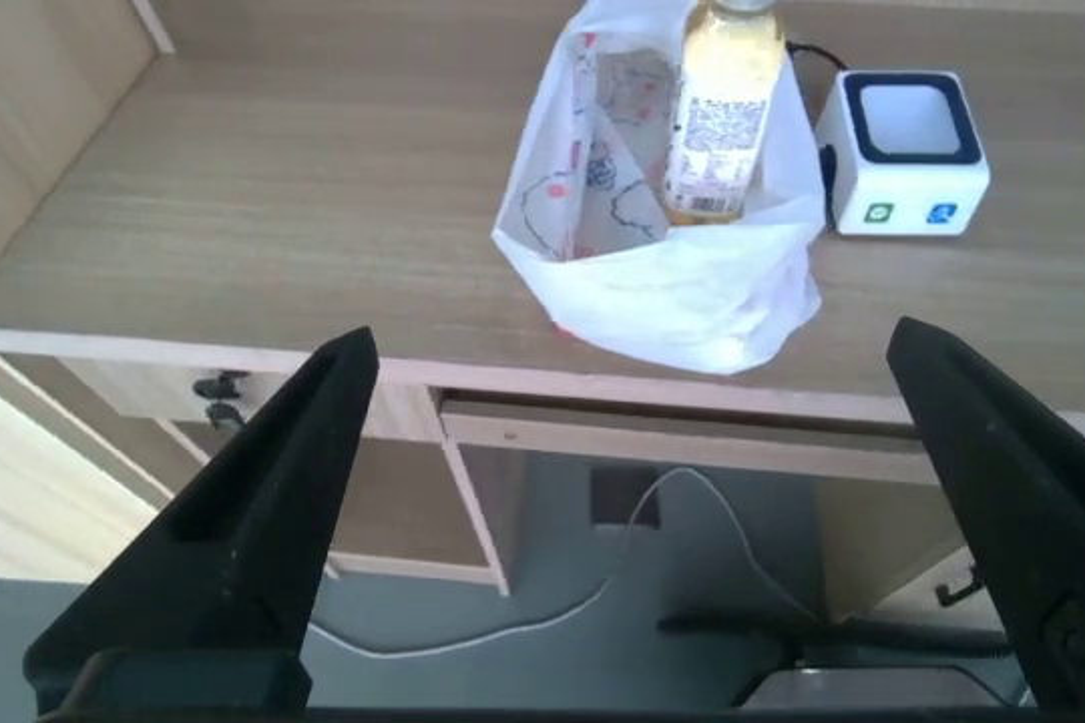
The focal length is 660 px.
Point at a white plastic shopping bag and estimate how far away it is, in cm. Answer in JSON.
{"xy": [686, 298], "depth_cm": 35.3}
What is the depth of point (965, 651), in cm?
98.4
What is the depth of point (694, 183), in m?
0.442
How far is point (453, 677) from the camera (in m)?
0.948
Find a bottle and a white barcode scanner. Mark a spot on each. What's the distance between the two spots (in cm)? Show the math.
Bottle: pixel (736, 53), depth ≈ 37.0 cm
White barcode scanner: pixel (897, 127), depth ≈ 45.0 cm
Gap across the image ≈ 13.1 cm
Depth gap = 45.0 − 37.0 = 8.0 cm
Straight-line distance = √(gap across the image² + depth gap²) = √(13.1² + 8.0²) = 15.3 cm
